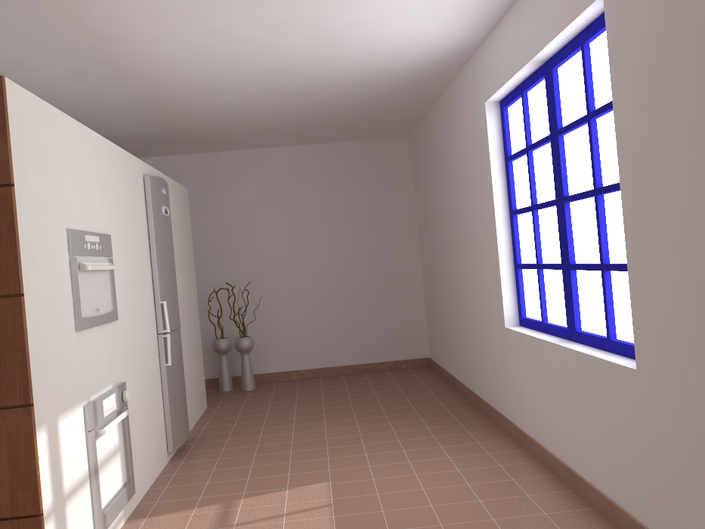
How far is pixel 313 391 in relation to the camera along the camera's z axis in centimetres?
641

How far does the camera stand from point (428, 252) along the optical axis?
22.3 ft

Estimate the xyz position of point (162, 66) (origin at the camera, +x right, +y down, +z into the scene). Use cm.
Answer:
(-116, -121, 405)

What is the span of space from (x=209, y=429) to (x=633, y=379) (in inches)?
139

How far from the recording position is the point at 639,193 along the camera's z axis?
2411mm

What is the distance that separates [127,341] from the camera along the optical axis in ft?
12.2

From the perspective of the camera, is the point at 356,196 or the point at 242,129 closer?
the point at 242,129

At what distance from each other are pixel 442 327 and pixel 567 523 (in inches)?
138

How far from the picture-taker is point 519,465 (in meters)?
3.75

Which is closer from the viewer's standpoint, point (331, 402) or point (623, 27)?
point (623, 27)

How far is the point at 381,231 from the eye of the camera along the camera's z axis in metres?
7.23

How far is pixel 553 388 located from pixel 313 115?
10.8ft

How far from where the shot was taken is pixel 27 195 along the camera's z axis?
8.31 feet

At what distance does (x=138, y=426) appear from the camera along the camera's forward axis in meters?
3.78

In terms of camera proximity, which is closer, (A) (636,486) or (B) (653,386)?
(B) (653,386)

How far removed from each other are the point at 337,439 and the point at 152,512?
1472 mm

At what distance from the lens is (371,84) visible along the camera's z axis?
4928mm

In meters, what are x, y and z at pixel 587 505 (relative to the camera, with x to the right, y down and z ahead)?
(1.08, 1.11, 3.10)

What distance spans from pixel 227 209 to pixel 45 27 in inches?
153

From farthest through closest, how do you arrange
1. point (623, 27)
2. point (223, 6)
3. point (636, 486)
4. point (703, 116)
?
point (223, 6)
point (636, 486)
point (623, 27)
point (703, 116)

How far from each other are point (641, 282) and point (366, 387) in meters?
4.20

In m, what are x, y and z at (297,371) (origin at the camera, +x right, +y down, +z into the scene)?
(-0.59, 1.14, 7.17)

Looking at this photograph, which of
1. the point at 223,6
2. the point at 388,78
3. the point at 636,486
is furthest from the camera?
the point at 388,78
